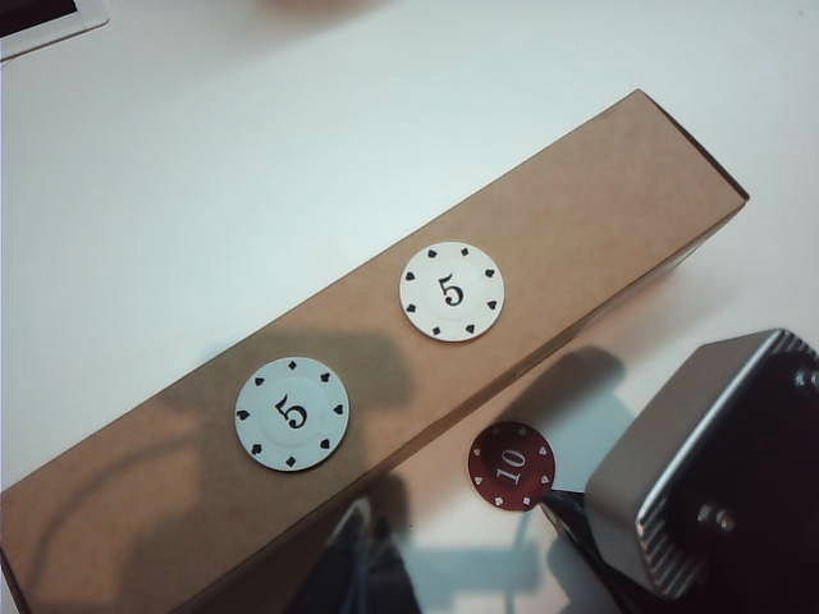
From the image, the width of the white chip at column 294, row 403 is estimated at 38 mm.
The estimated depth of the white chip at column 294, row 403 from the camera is 199 mm.
